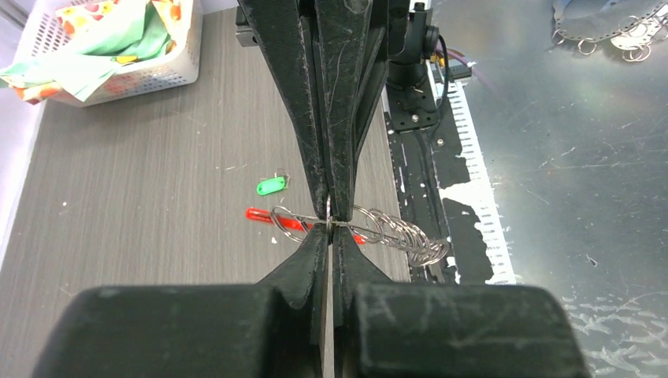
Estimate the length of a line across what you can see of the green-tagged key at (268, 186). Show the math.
Physical span ≈ 4.7 cm
Edges: (257, 190), (285, 182)
Apparent span = sqrt((285 - 257)^2 + (190 - 182)^2) = 29 px
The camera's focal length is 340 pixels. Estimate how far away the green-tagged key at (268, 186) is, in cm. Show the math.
Distance from the camera = focal length * physical span / apparent span = 340 * 4.7 / 29 = 55.1 cm
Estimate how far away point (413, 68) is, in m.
0.51
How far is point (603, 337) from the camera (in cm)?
38.8
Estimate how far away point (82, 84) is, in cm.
54.9
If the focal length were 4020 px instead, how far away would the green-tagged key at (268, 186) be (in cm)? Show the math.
Distance from the camera = focal length * physical span / apparent span = 4020 * 4.7 / 29 = 651.5 cm
